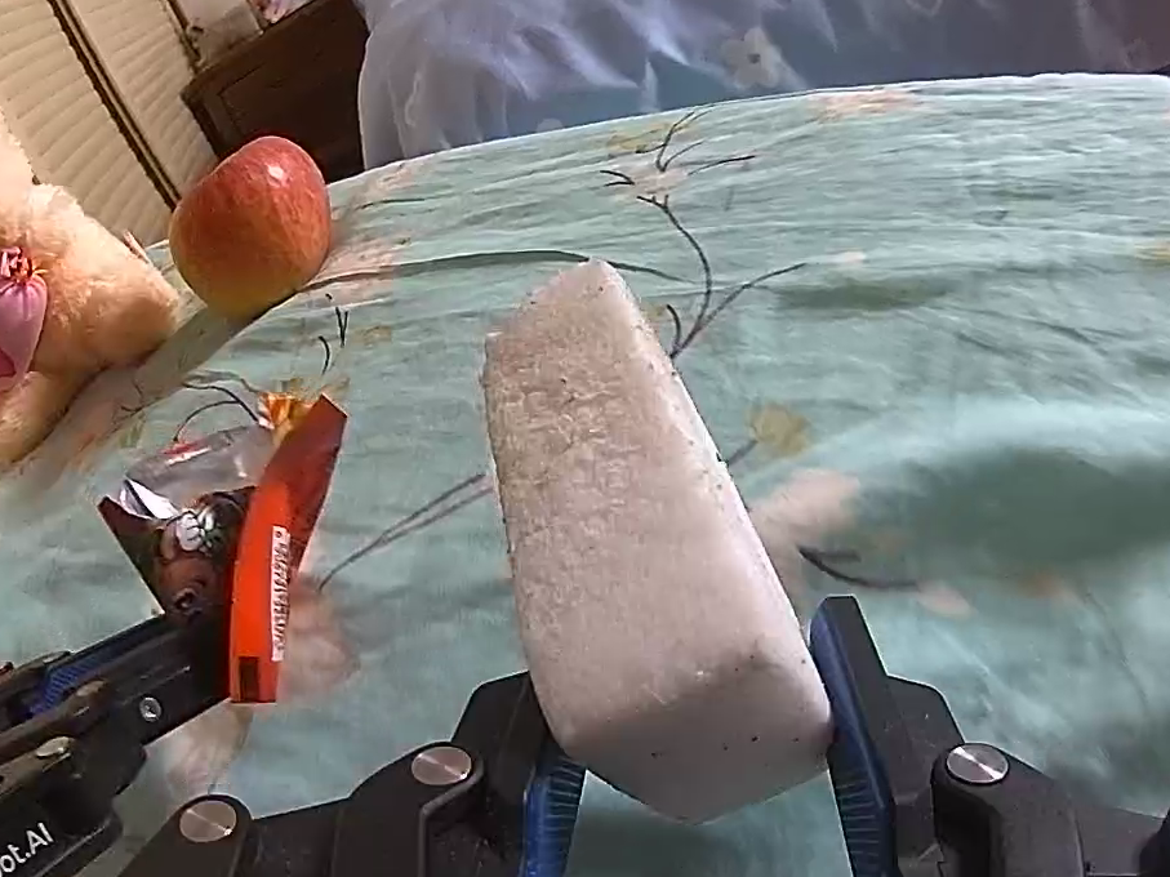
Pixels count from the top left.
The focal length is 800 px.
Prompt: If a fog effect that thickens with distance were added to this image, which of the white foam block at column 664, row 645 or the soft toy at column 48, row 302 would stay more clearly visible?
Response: the white foam block

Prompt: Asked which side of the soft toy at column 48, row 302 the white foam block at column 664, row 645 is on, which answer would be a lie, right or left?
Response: left

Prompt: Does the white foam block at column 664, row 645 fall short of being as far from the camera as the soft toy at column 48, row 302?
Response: yes

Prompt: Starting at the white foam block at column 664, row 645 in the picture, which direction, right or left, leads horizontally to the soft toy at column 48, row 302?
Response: left

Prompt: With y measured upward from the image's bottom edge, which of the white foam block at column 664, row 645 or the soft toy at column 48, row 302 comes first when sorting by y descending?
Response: the soft toy

